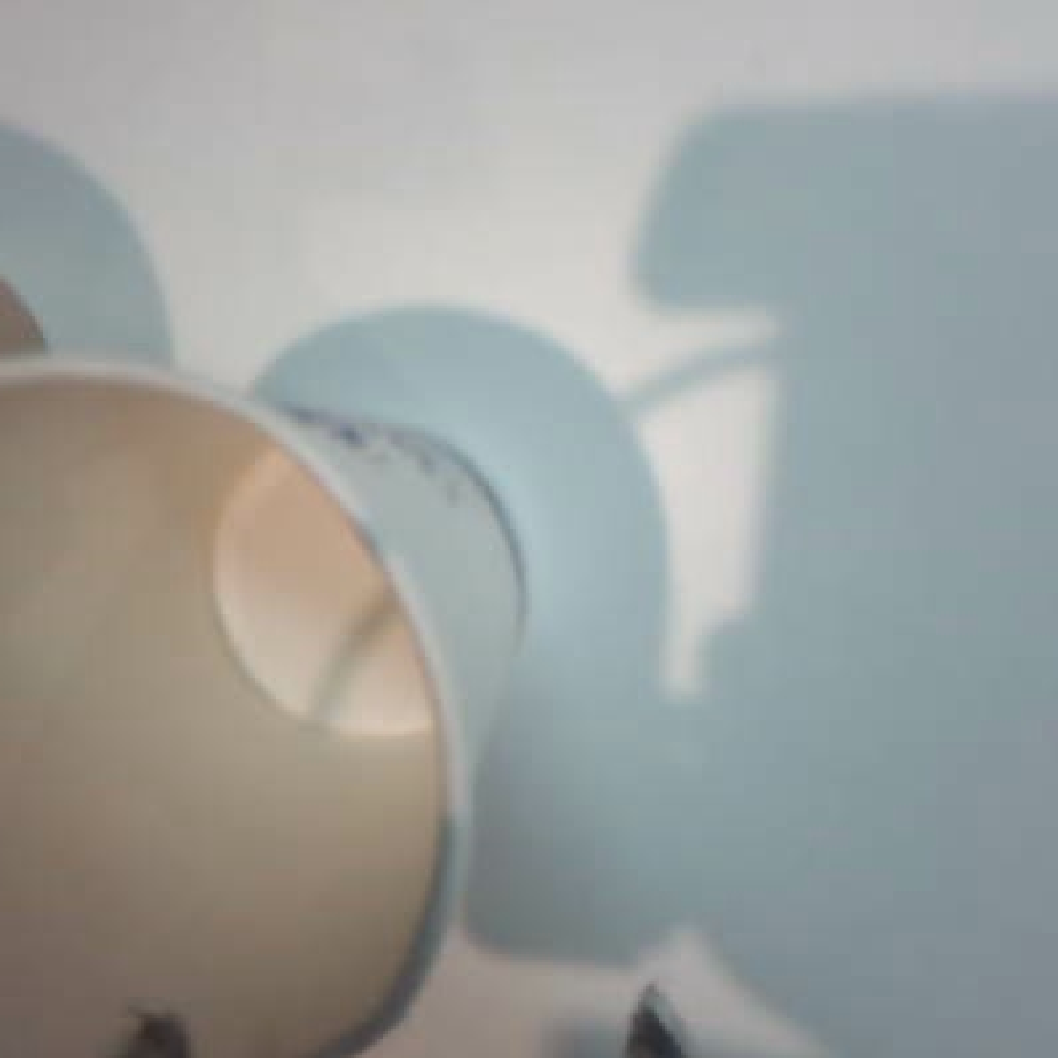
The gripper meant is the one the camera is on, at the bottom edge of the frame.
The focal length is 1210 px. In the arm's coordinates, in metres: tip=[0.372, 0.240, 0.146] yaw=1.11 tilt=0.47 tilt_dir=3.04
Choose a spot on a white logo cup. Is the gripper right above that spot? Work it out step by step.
White logo cup: pixel (139, 740)
Going straight down, the gripper lands at: (465, 924)
Error right in the image ≈ -0.059 m
Error up in the image ≈ 0.001 m
Image right, in the arm's axes = (cos(yaw), sin(yaw)) = (cos(1.11), sin(1.11)) = (0.445, 0.896)
Image up, in the arm's axes = (-sin(yaw), cos(yaw)) = (-0.896, 0.445)
Move = error right × image right + error up × image up = -0.059 × (0.445, 0.896) + 0.001 × (-0.896, 0.445) = (-0.027, -0.052) m
Target = tip + move = (0.372, 0.240) + (-0.027, -0.052) = (0.345, 0.188) m
Length of the move = √((-0.027)² + (-0.052)²) = 0.059 m
Lined up (within 0.02 m)? 0.059 ≥ 0.02, so no
